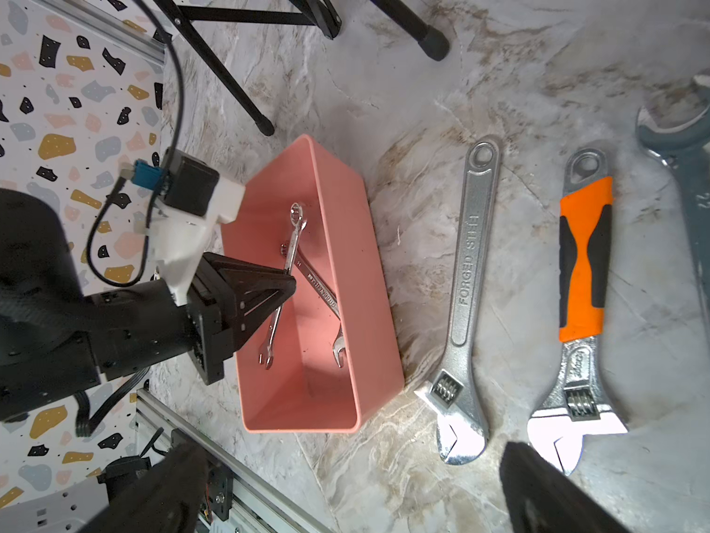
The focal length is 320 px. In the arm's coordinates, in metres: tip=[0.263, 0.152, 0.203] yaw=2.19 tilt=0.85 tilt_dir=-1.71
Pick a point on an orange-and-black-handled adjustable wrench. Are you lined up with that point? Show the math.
Orange-and-black-handled adjustable wrench: at (574, 412)
Spot straight below the gripper: (516, 368)
Error right in the picture ~ 0.037 m
Error up in the picture ~ -0.021 m
Picture right, in the arm's axes = (cos(yaw), sin(yaw)) = (cos(2.19), sin(2.19)) = (-0.580, 0.814)
Picture up, in the arm's axes = (-sin(yaw), cos(yaw)) = (-0.814, -0.580)
Move = error right * picture right + error up * picture up = 0.037 * (-0.580, 0.814) + (-0.021) * (-0.814, -0.580) = (-0.004, 0.042) m
New position = tip + move = (0.263, 0.152) + (-0.004, 0.042) = (0.259, 0.194) m
Distance to move = sqrt((-0.004)**2 + 0.042**2) = 0.042 m
Lined up (within 0.02 m)? 0.042 >= 0.02, so no
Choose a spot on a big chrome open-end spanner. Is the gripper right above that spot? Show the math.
Big chrome open-end spanner: at (687, 147)
Spot straight below the gripper: (516, 368)
Error right in the picture ~ 0.096 m
Error up in the picture ~ 0.130 m
Picture right, in the arm's axes = (cos(yaw), sin(yaw)) = (cos(2.19), sin(2.19)) = (-0.580, 0.814)
Picture up, in the arm's axes = (-sin(yaw), cos(yaw)) = (-0.814, -0.580)
Move = error right * picture right + error up * picture up = 0.096 * (-0.580, 0.814) + 0.130 * (-0.814, -0.580) = (-0.162, 0.003) m
New position = tip + move = (0.263, 0.152) + (-0.162, 0.003) = (0.101, 0.155) m
Distance to move = sqrt((-0.162)**2 + 0.003**2) = 0.162 m
Lined up (within 0.02 m)? 0.162 >= 0.02, so no
